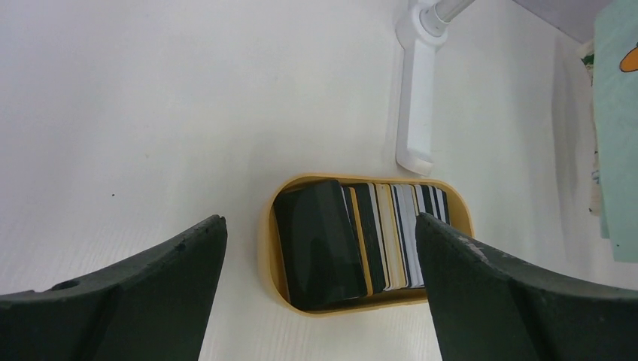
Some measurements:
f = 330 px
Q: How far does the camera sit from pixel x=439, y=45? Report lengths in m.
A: 0.372
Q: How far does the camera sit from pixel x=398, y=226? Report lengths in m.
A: 0.269
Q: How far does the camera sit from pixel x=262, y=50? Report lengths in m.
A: 0.305
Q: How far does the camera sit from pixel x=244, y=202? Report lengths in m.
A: 0.261
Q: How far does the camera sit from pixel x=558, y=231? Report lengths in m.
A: 0.403
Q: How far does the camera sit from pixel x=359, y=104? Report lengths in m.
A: 0.332
